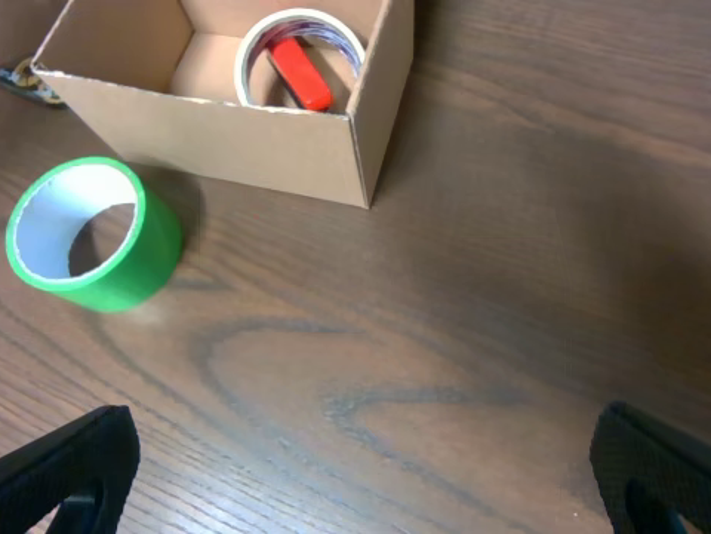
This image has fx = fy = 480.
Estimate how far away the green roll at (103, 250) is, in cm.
29.5
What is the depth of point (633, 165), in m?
0.317
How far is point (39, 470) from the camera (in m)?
0.071
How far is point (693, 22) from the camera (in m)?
0.353
